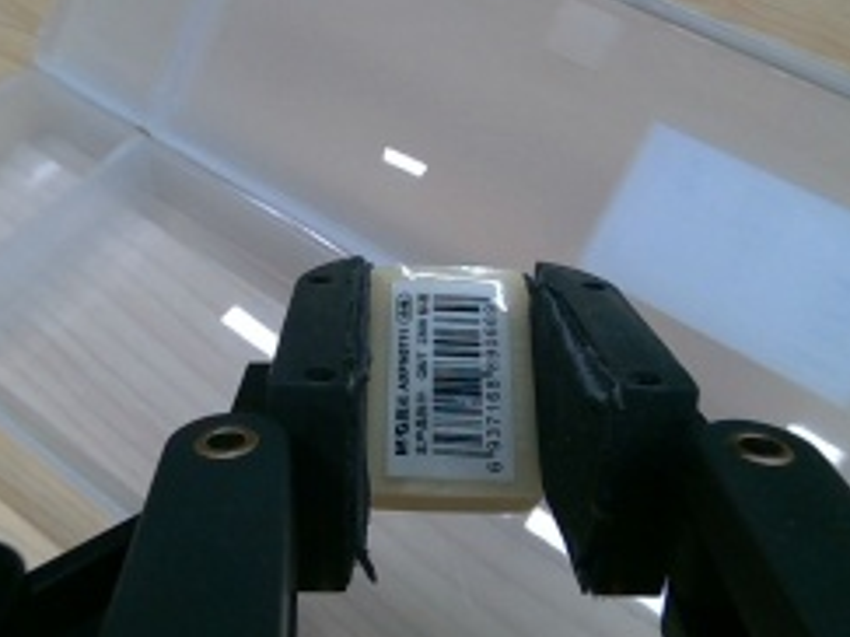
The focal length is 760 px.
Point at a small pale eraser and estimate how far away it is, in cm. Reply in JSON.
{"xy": [452, 411], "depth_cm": 8.8}
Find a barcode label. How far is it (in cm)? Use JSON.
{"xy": [445, 351], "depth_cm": 9.2}
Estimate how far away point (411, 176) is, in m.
0.207
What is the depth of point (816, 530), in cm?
6.0
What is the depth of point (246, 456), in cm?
6.9
